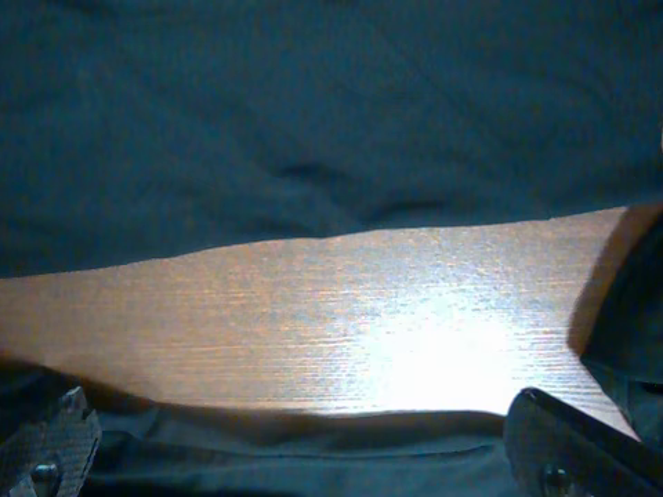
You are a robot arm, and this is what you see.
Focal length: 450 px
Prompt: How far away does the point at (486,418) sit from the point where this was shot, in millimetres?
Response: 321

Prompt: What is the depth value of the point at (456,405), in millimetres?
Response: 316

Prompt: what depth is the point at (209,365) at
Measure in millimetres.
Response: 289

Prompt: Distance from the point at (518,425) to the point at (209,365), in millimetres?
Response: 231

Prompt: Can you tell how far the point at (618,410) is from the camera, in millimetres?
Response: 330

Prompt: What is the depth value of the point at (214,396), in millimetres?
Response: 294

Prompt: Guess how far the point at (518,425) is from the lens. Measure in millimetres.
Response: 95

